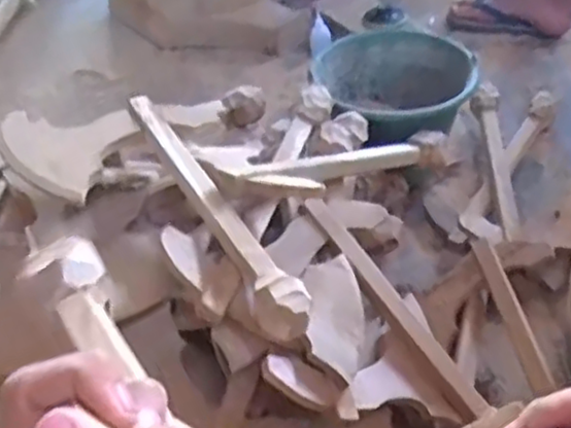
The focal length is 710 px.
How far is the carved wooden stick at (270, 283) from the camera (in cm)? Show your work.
Edges: (144, 96), (291, 340)
True span ≈ 31.5 cm
Span in the image = √((291 − 144)² + (340 − 96)²) = 285 px
Distance from the camera = focal length × true span / span in the image = 710 × 31.5 / 285 = 78.5 cm
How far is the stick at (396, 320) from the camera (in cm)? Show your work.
Edges: (305, 200), (479, 417)
True span ≈ 32.3 cm
Span in the image = √((479 − 305)² + (417 − 200)²) = 278 px
Distance from the camera = focal length × true span / span in the image = 710 × 32.3 / 278 = 82.5 cm
